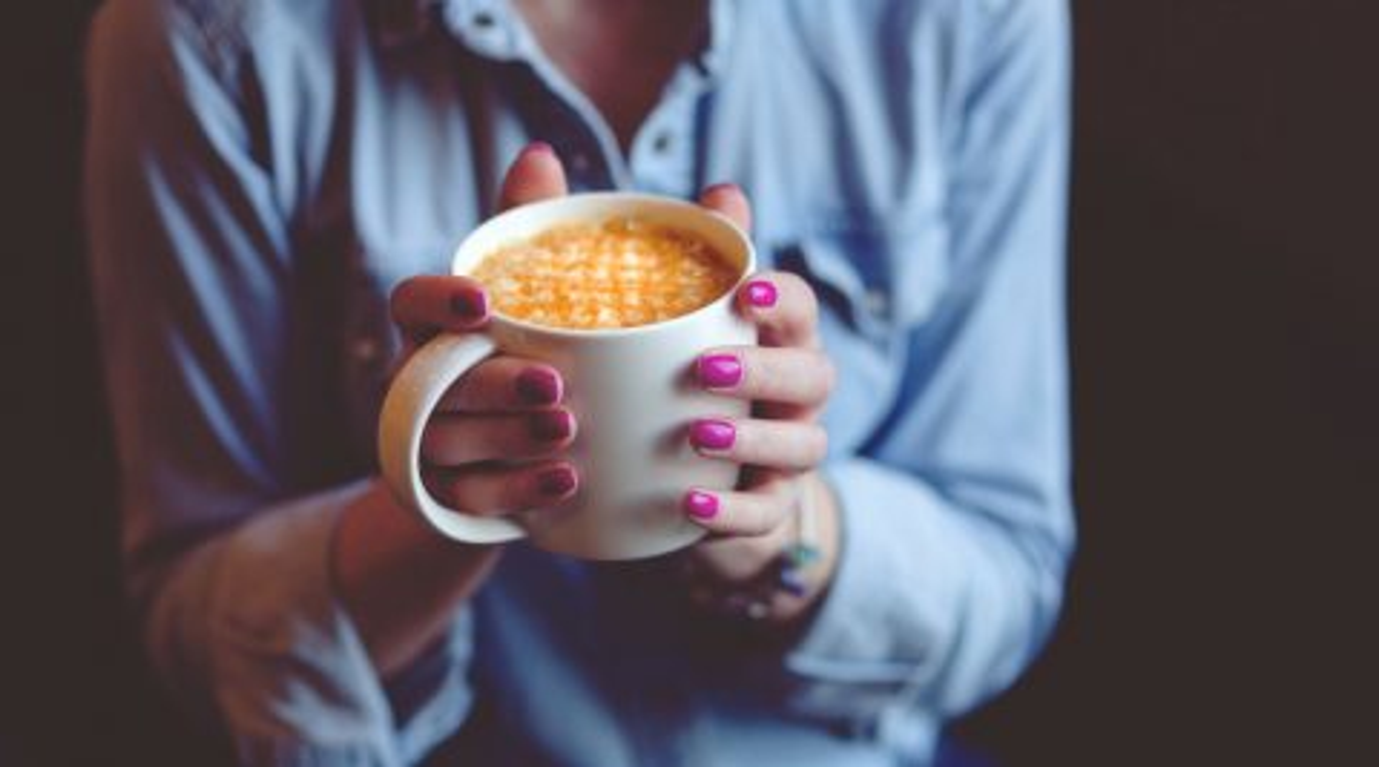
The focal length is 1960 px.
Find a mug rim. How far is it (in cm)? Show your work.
Position in the image: (607, 199)
Opposite edges: (452, 262), (754, 257)
Size in the image = sqrt((754 - 452)^2 + (262 - 257)^2) = 302 px
True size: about 9.8 cm
Distance = focal length * true size / size in the image = 1960 * 9.8 / 302 = 63.6 cm
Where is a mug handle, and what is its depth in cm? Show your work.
Position in the image: (412, 426)
Opposite edges: (423, 346), (440, 532)
Size in the image = sqrt((440 - 423)^2 + (532 - 346)^2) = 187 px
True size: about 5.6 cm
Distance = focal length * true size / size in the image = 1960 * 5.6 / 187 = 58.7 cm
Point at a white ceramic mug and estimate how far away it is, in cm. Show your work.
Position in the image: (599, 392)
Opposite edges: (478, 541), (722, 216)
Size in the image = sqrt((722 - 478)^2 + (541 - 216)^2) = 406 px
True size: about 12.5 cm
Distance = focal length * true size / size in the image = 1960 * 12.5 / 406 = 60.3 cm
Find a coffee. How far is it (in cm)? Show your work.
Position in the image: (604, 274)
Opposite edges: (478, 280), (736, 271)
Size in the image = sqrt((736 - 478)^2 + (280 - 271)^2) = 258 px
True size: about 8.5 cm
Distance = focal length * true size / size in the image = 1960 * 8.5 / 258 = 64.6 cm
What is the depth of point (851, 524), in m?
0.816
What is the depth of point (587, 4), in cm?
83.5
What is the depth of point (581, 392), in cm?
59.3
